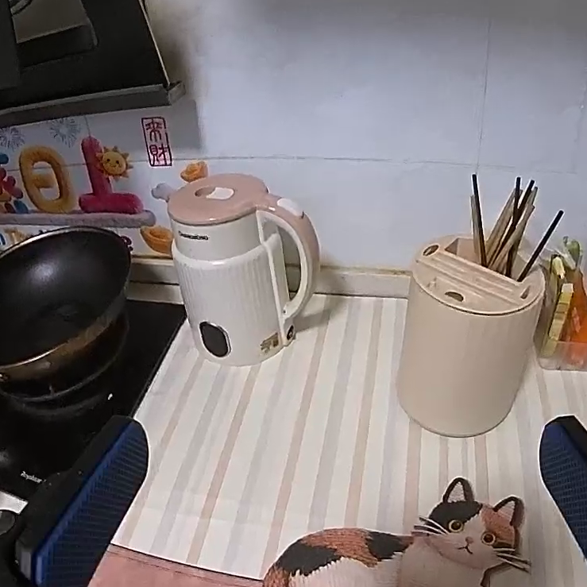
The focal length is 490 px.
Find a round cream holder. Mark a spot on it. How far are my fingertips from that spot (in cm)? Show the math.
Where the fingertips would meet: pixel (343, 405), depth ≈ 13.1 cm
Round cream holder: pixel (469, 334), depth ≈ 46.1 cm
Forward = object depth − fingertip depth = 46.1 − 13.1 = 33.0 cm
Right of the fingertips ≈ 12.2 cm
Down from the fingertips ≈ 1.9 cm
Straight-line distance = √(forward² + right² + down²) = √(33.0² + 12.2² + 1.9²) = 35.2 cm
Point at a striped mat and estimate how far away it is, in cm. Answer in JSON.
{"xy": [306, 415], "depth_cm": 59.6}
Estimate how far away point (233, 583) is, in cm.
41.5
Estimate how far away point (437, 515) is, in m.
0.48
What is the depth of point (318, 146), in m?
0.65
